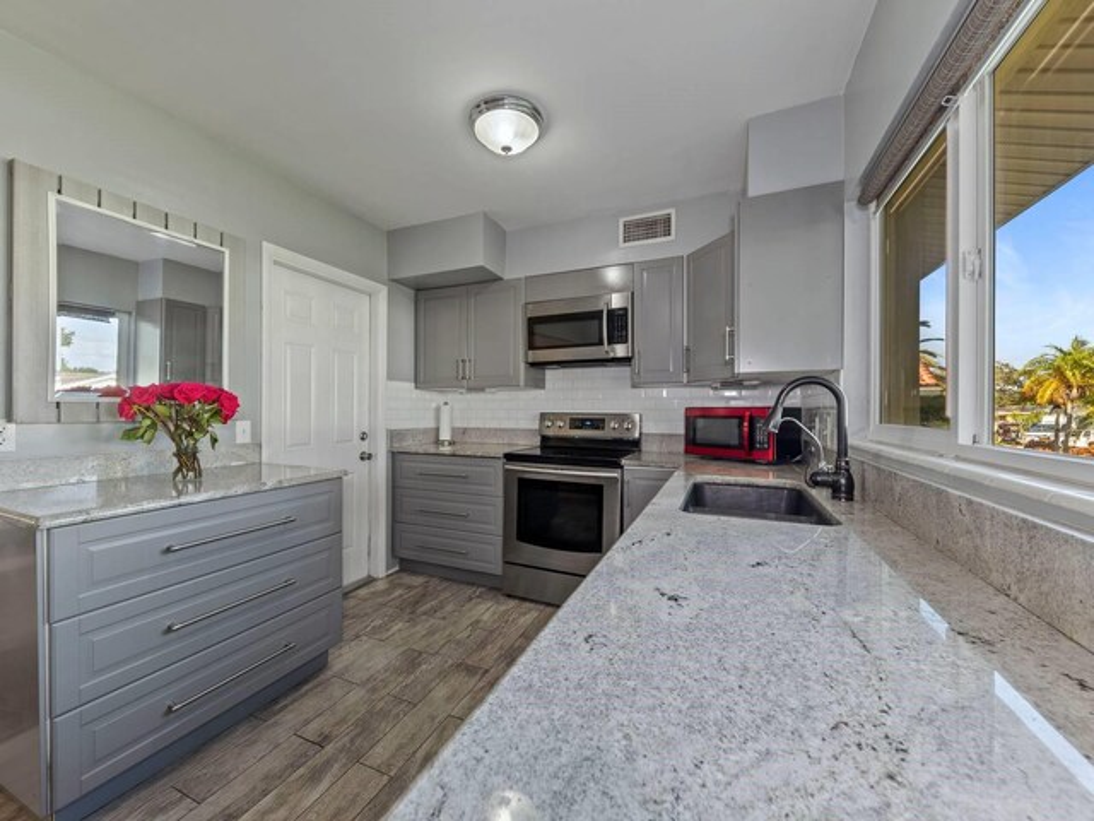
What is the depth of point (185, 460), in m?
1.78
